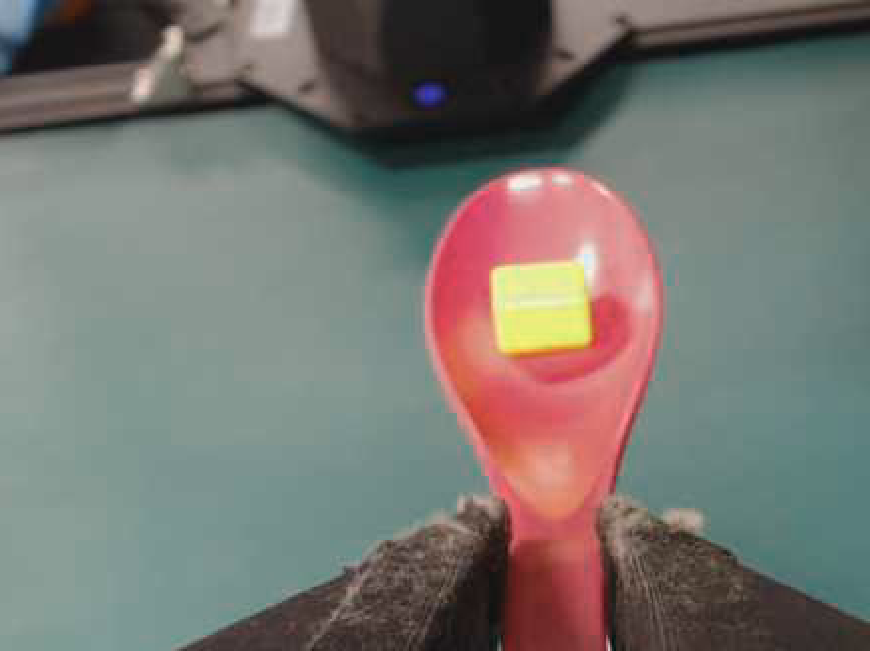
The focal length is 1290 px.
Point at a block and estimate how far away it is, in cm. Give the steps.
Position in the image: (541, 316)
Edges: (493, 312), (588, 302)
Apparent span = sqrt((588 - 493)**2 + (312 - 302)**2) = 96 px
Real span ~ 1.5 cm
Distance = focal length * real span / apparent span = 1290 * 1.5 / 96 = 20.2 cm
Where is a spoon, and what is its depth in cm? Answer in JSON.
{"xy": [547, 417], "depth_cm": 19.7}
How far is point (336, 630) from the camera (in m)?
0.102
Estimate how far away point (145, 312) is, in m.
0.575
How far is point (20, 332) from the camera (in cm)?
57.2
